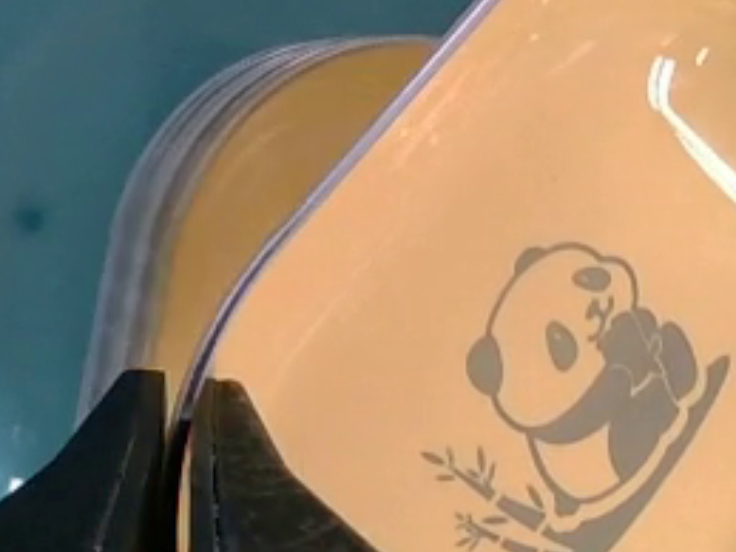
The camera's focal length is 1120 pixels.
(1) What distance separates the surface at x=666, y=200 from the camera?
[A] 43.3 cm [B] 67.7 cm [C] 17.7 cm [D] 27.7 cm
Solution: C
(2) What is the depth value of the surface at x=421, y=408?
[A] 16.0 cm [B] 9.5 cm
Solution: A
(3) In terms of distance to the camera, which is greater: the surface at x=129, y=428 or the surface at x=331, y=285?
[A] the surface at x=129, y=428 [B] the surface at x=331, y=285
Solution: B
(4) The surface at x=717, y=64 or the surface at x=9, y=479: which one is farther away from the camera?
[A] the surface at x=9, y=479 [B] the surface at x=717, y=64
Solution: A
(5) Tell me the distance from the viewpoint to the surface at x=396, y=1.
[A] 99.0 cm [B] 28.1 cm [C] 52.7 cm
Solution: B
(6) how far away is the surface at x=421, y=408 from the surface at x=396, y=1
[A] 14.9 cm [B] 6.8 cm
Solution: A
